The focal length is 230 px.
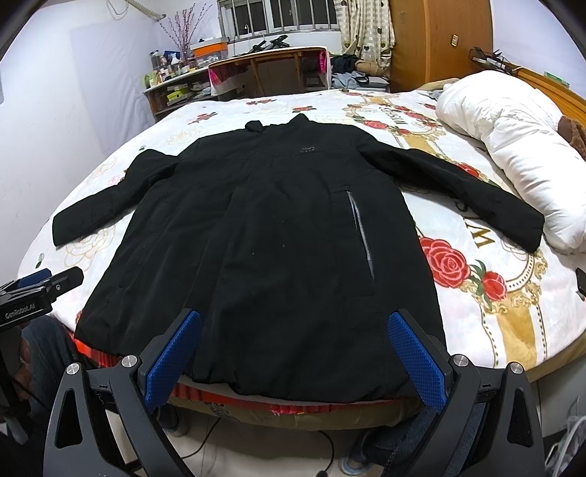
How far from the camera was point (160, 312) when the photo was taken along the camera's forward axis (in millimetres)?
222

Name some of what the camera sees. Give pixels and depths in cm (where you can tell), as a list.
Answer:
- rolled white quilt [521, 144]
- white rose-printed bedspread [483, 265]: 26.8 cm

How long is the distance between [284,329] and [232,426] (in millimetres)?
403

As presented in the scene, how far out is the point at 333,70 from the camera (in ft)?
4.86

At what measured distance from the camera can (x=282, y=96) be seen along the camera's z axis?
1173 mm

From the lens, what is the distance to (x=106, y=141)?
117.0cm

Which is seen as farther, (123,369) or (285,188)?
(285,188)

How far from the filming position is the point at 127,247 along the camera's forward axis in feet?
1.06

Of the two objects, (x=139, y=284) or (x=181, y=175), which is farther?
(x=181, y=175)

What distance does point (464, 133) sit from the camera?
629 millimetres

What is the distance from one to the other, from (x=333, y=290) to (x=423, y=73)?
5.240 ft

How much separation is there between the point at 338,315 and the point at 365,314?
0.03 m

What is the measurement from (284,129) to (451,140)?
22.72 inches

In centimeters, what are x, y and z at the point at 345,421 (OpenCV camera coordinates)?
(5.9, 20.4, 19.5)

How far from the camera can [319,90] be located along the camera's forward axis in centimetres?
147.1

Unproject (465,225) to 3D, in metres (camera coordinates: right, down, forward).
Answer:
(0.312, -0.027, 0.335)

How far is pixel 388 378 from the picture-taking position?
16.5cm

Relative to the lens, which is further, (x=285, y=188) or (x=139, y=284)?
(x=285, y=188)
